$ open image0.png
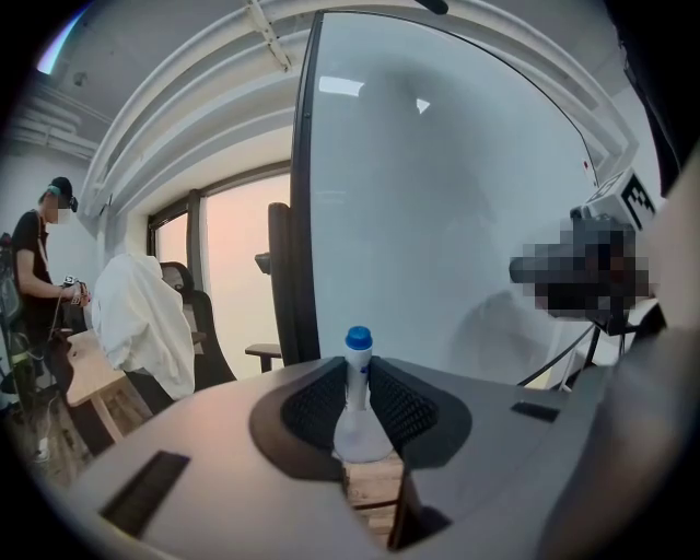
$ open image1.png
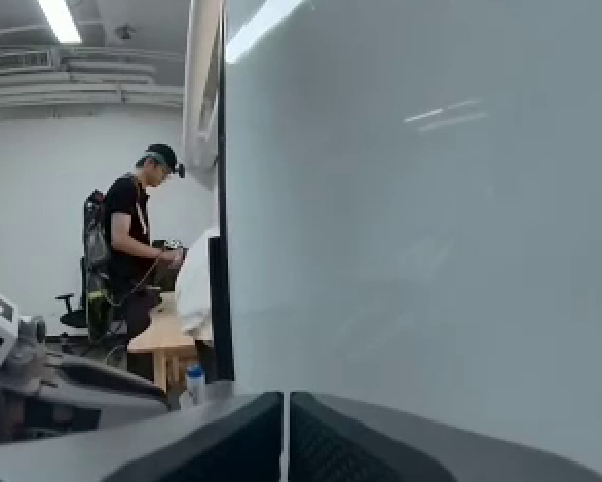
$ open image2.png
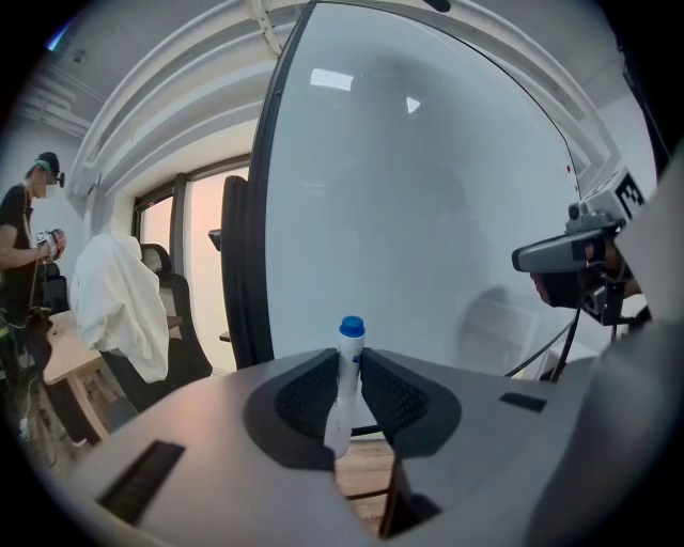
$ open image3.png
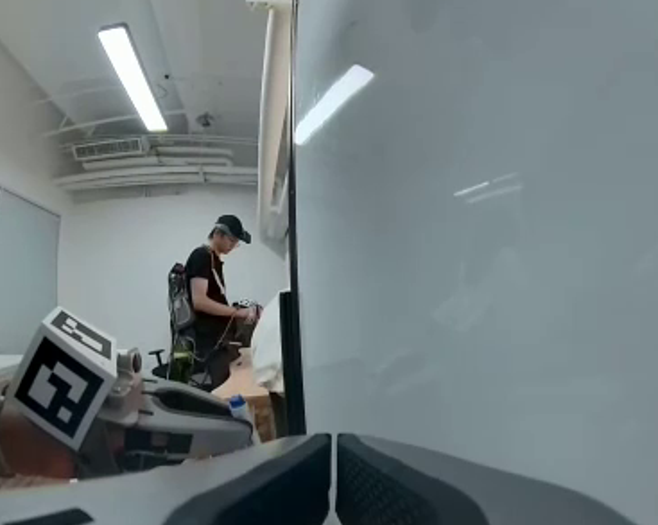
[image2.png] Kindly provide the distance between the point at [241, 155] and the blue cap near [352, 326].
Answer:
137.7 cm
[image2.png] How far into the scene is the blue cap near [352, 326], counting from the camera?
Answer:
9.6 cm
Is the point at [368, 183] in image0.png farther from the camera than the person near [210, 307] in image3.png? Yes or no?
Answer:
no
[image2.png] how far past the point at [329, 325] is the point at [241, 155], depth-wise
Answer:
72.9 cm
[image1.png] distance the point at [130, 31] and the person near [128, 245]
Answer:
198.9 cm
